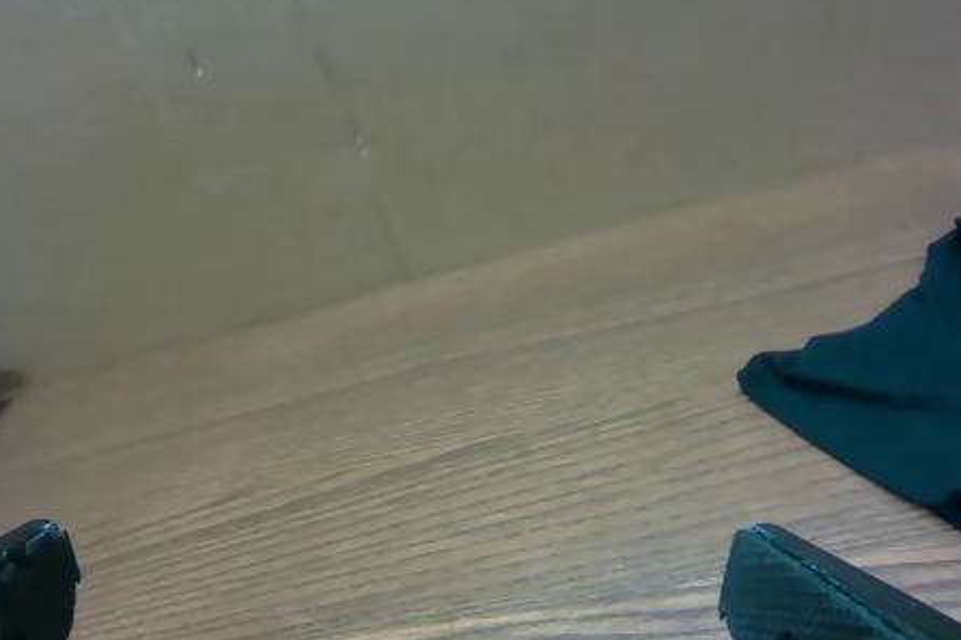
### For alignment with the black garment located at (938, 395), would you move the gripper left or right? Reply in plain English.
To grasp the black garment, the jaws have to slide right.

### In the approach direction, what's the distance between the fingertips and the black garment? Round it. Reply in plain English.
Projected onto the approach axis, the distance from the fingertips to the black garment comes to 20 cm.

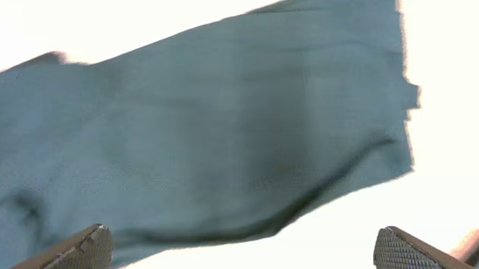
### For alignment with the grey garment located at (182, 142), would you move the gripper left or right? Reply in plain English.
To grasp the grey garment, the jaws have to slide left.

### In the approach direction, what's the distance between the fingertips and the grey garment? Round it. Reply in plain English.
Projected onto the approach axis, the distance from the fingertips to the grey garment comes to 20 cm.

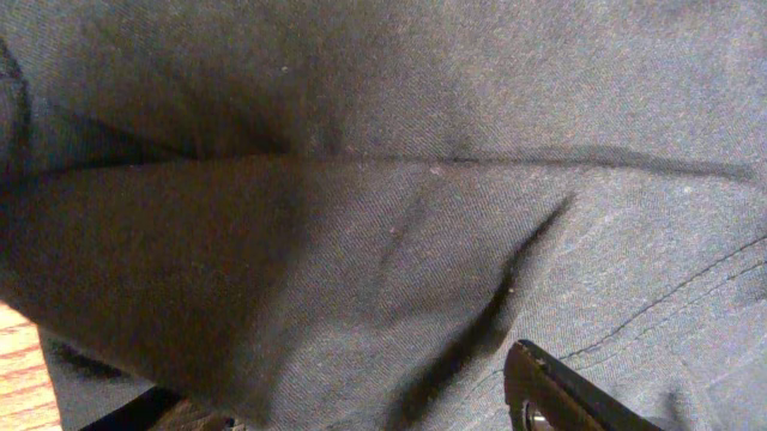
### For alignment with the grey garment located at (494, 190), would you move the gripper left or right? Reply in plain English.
To grasp the grey garment located at (494, 190), the jaws have to slide right.

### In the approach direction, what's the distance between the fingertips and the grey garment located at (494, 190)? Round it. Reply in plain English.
Projected onto the approach axis, the distance from the fingertips to the grey garment located at (494, 190) comes to 2 cm.

